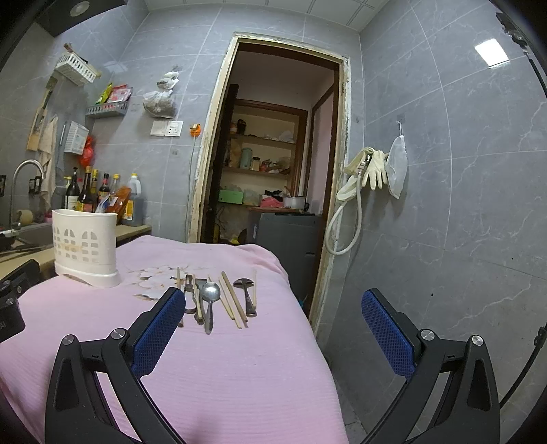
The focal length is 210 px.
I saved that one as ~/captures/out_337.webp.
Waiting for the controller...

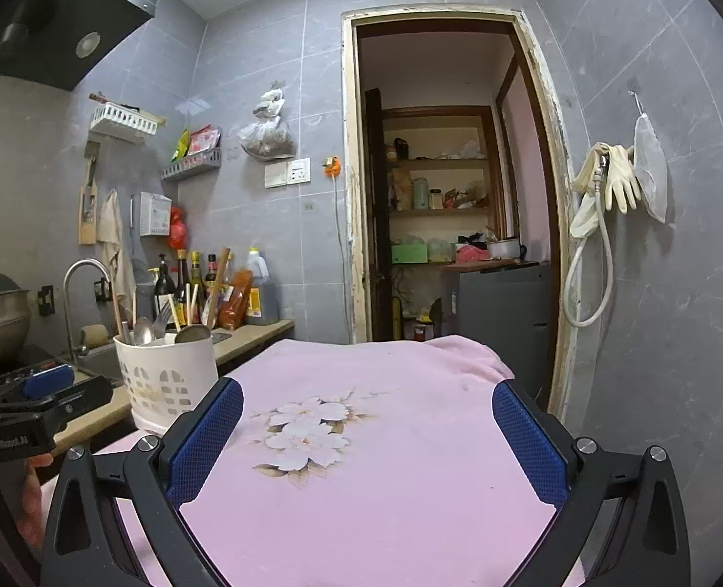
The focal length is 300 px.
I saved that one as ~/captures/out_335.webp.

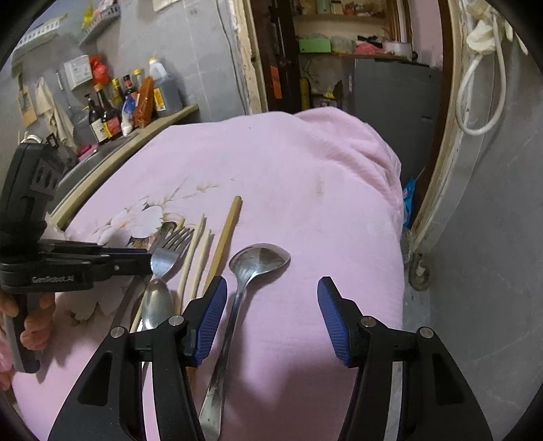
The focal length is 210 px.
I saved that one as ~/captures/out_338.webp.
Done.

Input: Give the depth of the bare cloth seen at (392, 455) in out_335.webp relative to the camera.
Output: About 11.0 inches from the camera.
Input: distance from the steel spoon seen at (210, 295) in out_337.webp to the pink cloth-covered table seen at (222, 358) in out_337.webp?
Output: Approximately 6.1 inches.
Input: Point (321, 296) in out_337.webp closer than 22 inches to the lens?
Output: No.
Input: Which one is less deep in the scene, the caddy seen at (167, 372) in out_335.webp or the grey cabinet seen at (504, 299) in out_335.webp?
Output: Pretty sure it's the caddy.
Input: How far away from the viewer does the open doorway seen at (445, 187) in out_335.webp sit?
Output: I'd estimate 83.8 inches.
